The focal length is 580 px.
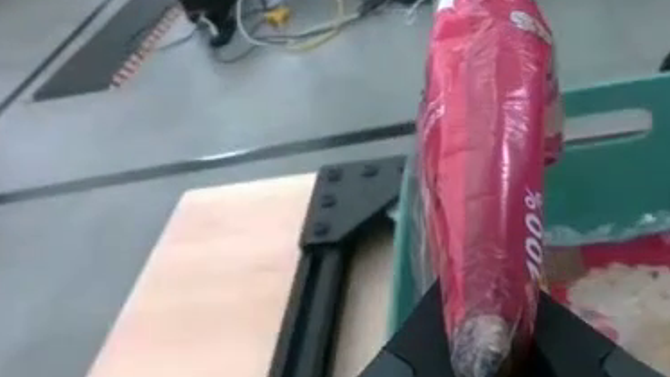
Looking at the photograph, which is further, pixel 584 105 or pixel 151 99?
pixel 151 99

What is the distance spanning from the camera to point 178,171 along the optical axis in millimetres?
2076

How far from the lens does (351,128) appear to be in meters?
1.962

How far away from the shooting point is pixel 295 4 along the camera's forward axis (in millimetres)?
2933

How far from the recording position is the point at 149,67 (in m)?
2.840

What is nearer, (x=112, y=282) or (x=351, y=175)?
(x=351, y=175)

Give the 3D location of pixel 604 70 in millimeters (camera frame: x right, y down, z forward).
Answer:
(861, -379, 1761)

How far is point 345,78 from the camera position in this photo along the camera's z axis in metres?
2.235

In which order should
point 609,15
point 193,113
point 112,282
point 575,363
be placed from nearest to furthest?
point 575,363 → point 112,282 → point 609,15 → point 193,113

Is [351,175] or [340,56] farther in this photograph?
[340,56]

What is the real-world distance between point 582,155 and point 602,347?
193mm

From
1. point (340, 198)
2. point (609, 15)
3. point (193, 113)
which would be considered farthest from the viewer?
point (193, 113)

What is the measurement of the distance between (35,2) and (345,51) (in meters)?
2.706

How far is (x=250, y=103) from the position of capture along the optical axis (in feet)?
7.535

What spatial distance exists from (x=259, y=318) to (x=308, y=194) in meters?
0.085

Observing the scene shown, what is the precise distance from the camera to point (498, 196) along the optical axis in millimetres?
75

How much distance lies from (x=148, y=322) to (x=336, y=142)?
63.74 inches

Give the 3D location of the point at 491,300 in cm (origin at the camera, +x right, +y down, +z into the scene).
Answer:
(1.9, 1.4, 7.0)

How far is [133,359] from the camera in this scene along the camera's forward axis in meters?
0.307

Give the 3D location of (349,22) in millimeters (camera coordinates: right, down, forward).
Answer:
(72, -731, 2599)

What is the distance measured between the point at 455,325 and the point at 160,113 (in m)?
2.488

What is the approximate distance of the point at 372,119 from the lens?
196.3cm

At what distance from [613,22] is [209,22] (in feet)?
5.909
